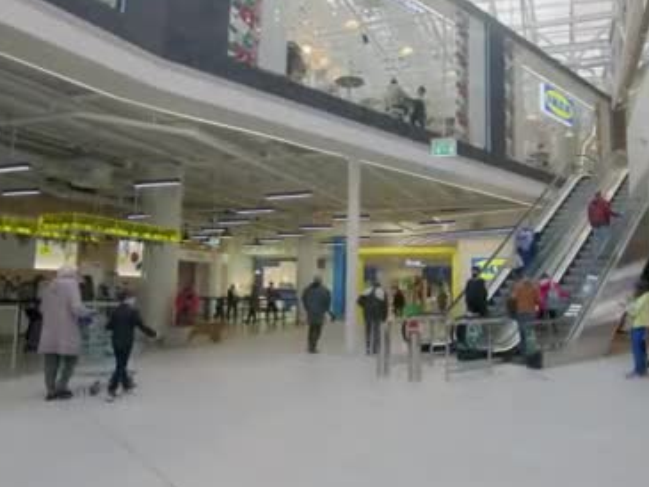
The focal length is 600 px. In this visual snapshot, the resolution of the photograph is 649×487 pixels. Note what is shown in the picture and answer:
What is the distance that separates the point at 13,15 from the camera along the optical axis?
6355 mm

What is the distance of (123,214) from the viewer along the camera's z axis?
1993 cm

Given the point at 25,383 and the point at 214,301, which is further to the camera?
the point at 214,301

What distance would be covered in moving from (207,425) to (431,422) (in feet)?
7.11

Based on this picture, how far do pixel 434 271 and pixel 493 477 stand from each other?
20.3 meters

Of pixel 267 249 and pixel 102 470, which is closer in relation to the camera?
pixel 102 470

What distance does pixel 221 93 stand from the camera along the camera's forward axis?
9.06 metres

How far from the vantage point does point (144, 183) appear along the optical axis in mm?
13351

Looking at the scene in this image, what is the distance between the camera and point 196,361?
418 inches

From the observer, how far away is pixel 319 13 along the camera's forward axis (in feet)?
40.2

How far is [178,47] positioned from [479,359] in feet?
22.4

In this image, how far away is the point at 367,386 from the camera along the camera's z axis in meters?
8.08

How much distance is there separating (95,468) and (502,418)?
388 cm

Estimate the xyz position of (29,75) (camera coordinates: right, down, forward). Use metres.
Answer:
(-4.14, -2.36, 8.48)

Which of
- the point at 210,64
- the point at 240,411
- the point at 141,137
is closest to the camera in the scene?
the point at 240,411

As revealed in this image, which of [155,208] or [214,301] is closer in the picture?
[155,208]

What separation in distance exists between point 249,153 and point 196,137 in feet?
6.53

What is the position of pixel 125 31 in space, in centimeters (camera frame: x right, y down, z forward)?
(-258, -276, 778)

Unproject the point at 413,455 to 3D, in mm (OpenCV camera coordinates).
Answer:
(690, 1644, 4659)

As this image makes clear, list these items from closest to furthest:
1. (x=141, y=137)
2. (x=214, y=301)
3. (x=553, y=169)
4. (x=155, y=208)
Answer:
1. (x=141, y=137)
2. (x=155, y=208)
3. (x=553, y=169)
4. (x=214, y=301)

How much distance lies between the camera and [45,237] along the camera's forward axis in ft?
45.3

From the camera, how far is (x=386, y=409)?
652 cm

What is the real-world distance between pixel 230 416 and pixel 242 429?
56cm
